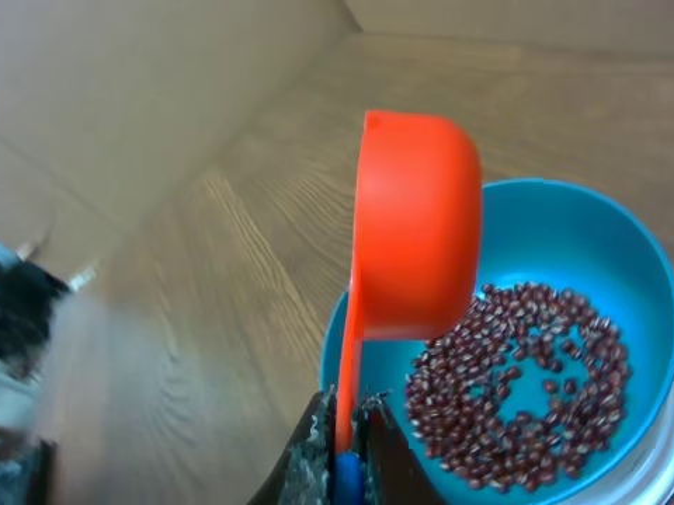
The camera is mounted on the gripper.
Quick one: gripper-relative move to the orange scoop at <414, 223>, all three components?
[A] 0.011 m to the right, then 0.037 m up, then 0.017 m forward
[B] 0.011 m to the right, then 0.037 m down, then 0.017 m forward

A

How big is the sideways gap from the hand to the blue bowl at <645, 286>, and which way?
[A] 0.126 m to the right
[B] 0.126 m to the left

A

The blue bowl at <645, 286>: how far in front of the fingers, along the direction the hand points?
[A] 0.050 m
[B] 0.105 m

B

